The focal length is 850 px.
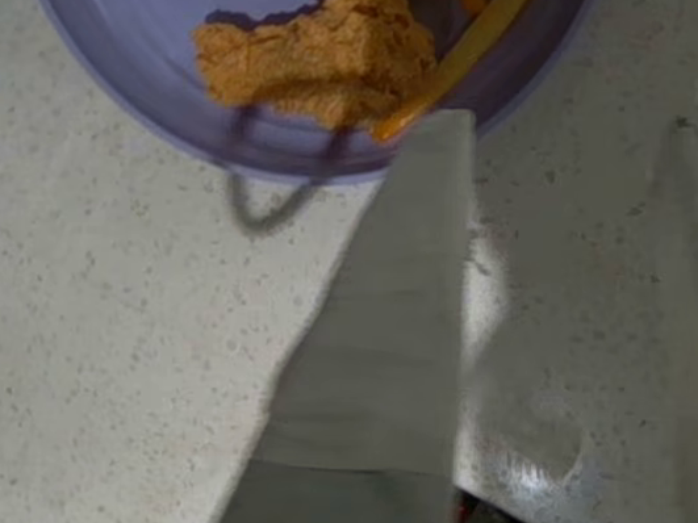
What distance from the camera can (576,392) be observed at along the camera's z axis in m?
0.301

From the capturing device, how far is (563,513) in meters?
0.316

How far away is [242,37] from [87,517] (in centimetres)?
22.1

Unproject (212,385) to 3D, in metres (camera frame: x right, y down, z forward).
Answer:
(-0.052, 0.048, 0.352)

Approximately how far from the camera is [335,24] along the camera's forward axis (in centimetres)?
27.9

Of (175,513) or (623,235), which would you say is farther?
(175,513)

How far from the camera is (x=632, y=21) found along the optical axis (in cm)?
25.8

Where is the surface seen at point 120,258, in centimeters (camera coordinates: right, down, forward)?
(-8.7, -0.2, 34.9)

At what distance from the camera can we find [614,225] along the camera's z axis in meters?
0.279

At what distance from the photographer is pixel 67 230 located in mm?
353

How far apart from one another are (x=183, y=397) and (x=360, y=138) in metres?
0.138

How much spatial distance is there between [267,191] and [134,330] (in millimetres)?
83

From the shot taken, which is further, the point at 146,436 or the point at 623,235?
the point at 146,436

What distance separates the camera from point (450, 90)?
275 millimetres

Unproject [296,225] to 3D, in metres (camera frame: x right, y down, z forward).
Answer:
(-0.019, -0.014, 0.321)

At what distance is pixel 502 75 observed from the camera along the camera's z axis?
10.49 inches

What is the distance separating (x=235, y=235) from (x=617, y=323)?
144 millimetres

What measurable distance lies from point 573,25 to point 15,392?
10.91 inches

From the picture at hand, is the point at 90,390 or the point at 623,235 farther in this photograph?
the point at 90,390

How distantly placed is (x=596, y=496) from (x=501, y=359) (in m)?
0.062

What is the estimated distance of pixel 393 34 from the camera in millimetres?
275
